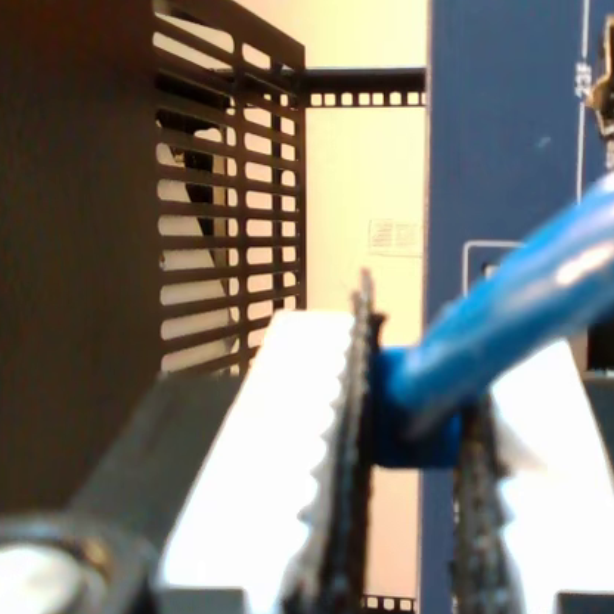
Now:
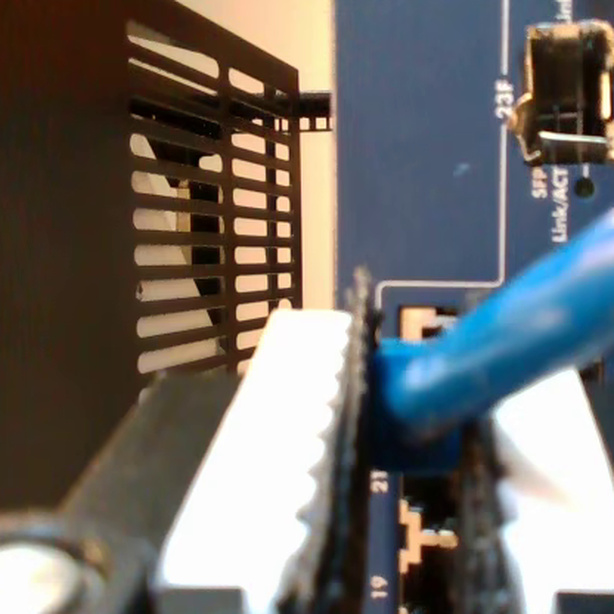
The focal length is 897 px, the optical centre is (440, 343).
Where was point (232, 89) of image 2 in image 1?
[245, 64]
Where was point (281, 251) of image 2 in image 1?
[285, 225]
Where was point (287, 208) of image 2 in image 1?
[292, 183]
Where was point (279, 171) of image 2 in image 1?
[285, 146]
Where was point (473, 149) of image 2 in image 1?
[553, 124]
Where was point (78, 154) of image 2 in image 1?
[109, 125]
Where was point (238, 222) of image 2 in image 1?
[248, 195]
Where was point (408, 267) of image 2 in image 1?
[491, 229]
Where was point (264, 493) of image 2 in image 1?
moved
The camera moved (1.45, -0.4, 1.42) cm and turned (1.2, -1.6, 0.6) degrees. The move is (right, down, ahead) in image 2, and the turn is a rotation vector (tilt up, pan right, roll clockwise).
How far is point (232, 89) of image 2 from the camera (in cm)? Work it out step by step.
Same point in image 1: (245, 64)
Lens distortion: small
Corrected for the turn = (245, 64) rotated by (-1.2, 1.6, -0.6) degrees = (269, 88)
Shift in x = 269 − 232 = 37 px
Pixels from centre = 269 − 440 = -171 px
Depth = (focal length × move right − pixels from centre × move ahead) / shift = (897 × 1.45 − (-171) × 1.42) / 37 = (1300.65 − (-242.82)) / 37 = 1543.47 / 37 = 41.7 cm
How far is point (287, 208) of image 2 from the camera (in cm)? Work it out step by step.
Same point in image 1: (292, 183)
Lens distortion: small
Corrected for the turn = (292, 183) rotated by (-1.2, 1.6, -0.6) degrees = (317, 204)
Shift in x = 317 − 287 = 30 px
Pixels from centre = 317 − 440 = -123 px
Depth = (focal length × move right − pixels from centre × move ahead) / shift = (897 × 1.45 − (-123) × 1.42) / 30 = (1300.65 − (-174.66)) / 30 = 1475.31 / 30 = 49.2 cm
